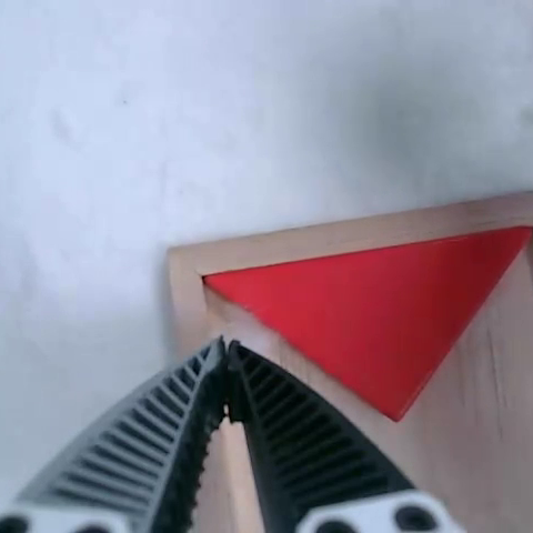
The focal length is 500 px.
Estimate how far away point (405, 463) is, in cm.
14.7
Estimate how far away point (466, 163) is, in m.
0.157
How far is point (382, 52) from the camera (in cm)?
16.3
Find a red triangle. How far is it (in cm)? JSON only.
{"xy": [378, 311], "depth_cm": 14.6}
